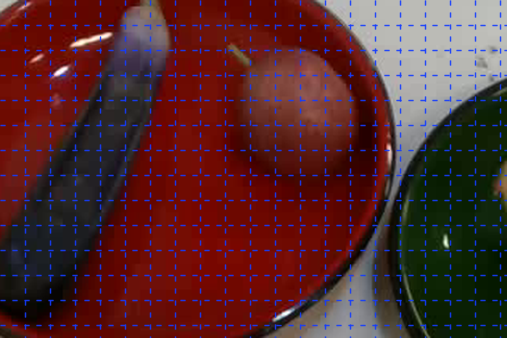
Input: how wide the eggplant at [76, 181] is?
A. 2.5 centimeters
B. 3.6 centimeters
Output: B.
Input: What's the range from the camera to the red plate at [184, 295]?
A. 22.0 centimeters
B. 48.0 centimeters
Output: B.
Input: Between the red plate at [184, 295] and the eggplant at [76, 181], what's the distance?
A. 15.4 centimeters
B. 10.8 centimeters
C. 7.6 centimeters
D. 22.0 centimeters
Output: C.
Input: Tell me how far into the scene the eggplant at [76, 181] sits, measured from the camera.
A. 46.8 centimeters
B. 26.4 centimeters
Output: A.
